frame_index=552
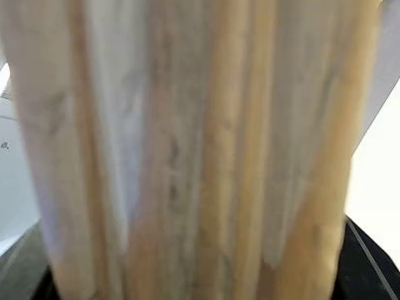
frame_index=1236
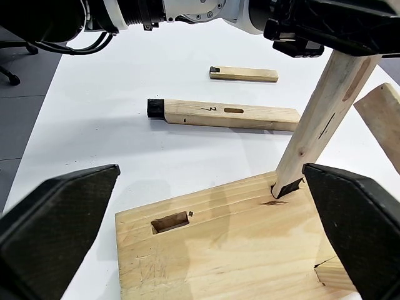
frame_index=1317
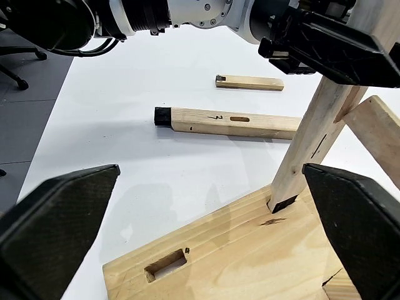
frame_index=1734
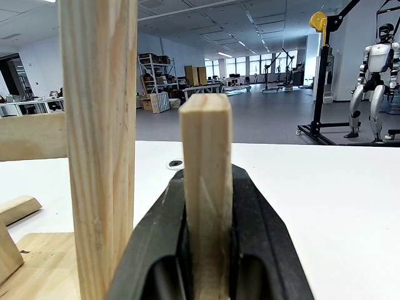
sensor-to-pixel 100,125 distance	76 mm.
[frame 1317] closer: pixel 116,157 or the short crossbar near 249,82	Pixel 116,157.
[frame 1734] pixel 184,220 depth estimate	60 mm.
